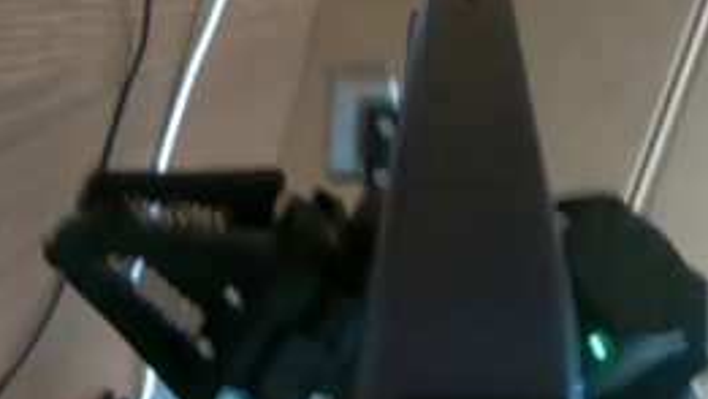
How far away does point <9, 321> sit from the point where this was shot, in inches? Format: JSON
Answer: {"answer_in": 21.5}
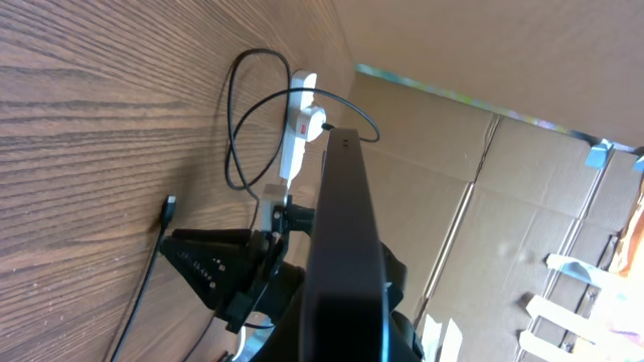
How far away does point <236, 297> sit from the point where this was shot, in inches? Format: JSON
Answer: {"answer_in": 11.8}
